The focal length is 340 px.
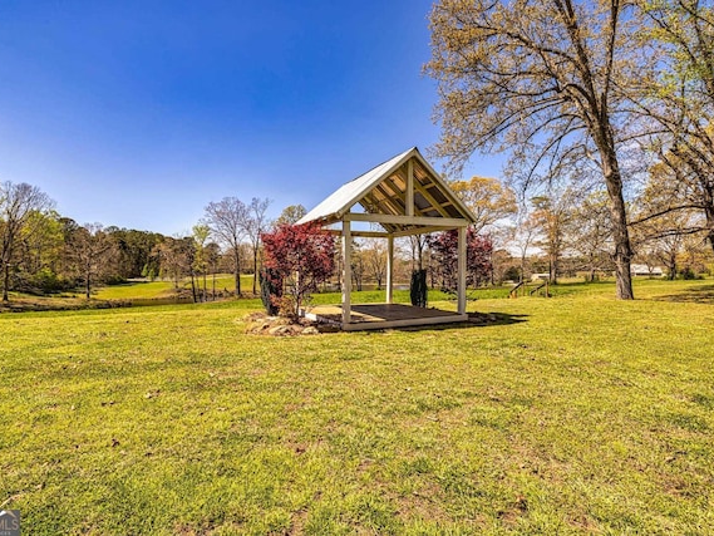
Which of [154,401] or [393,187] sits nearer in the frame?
[154,401]

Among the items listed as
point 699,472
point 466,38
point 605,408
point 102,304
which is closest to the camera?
point 699,472

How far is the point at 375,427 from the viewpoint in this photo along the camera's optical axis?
362 cm

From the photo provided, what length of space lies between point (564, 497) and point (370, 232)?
10.4 meters

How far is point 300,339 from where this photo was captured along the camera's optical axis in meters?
7.93

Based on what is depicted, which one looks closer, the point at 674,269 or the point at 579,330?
the point at 579,330

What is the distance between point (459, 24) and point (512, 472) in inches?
615

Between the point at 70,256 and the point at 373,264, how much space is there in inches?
1417

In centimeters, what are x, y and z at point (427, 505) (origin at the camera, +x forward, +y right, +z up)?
(245, 50, -171)

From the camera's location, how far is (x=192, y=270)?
110 ft

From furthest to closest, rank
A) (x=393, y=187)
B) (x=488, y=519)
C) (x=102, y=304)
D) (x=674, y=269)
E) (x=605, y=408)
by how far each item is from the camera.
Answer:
(x=674, y=269) > (x=102, y=304) > (x=393, y=187) > (x=605, y=408) > (x=488, y=519)

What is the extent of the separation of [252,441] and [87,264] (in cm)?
4073

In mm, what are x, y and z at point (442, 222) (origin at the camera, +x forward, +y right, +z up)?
(9873, 2447, 1306)

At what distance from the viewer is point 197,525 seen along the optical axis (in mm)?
2158

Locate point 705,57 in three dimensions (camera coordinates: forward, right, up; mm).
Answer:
(10546, 10406, 6306)

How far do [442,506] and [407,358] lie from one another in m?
3.96

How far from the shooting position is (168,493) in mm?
2450

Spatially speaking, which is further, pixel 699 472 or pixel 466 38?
pixel 466 38

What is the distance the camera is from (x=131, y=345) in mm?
7108

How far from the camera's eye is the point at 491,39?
13.6 m

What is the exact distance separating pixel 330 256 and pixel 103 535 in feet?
24.9

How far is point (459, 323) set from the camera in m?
10.2

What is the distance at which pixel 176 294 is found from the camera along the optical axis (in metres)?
39.2
